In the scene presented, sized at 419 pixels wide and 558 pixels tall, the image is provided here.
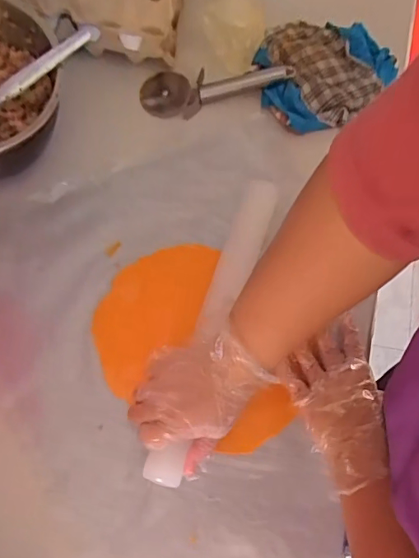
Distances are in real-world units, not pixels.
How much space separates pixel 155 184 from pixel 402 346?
963mm

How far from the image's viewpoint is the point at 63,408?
47.0 cm

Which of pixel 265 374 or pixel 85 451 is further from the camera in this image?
pixel 85 451

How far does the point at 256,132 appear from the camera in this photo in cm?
62.7

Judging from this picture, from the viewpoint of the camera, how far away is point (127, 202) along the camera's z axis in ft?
1.925

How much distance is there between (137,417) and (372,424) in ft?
0.730

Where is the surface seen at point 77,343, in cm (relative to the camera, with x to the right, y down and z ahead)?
(-14.2, 7.5, 50.4)

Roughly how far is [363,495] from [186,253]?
32.3 cm

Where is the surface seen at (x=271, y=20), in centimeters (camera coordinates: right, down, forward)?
(10.9, -42.2, 98.1)

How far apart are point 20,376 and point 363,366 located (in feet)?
1.161

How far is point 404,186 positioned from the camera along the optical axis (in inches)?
10.94

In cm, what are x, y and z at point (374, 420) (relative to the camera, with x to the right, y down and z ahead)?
(15.6, 13.5, 41.8)

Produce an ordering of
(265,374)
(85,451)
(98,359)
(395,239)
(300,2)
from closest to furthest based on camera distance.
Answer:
1. (395,239)
2. (265,374)
3. (85,451)
4. (98,359)
5. (300,2)

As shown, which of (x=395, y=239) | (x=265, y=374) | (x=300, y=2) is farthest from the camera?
(x=300, y=2)

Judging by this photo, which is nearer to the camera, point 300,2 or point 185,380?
point 185,380

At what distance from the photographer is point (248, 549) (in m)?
0.406

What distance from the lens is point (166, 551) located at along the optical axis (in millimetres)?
404

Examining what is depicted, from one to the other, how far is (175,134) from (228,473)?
1.345 feet

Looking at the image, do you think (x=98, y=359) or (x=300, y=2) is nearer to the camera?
(x=98, y=359)

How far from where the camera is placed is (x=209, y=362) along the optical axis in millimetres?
419

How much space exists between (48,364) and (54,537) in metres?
0.179

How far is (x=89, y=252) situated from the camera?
555 mm

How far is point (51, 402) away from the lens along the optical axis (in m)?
0.471
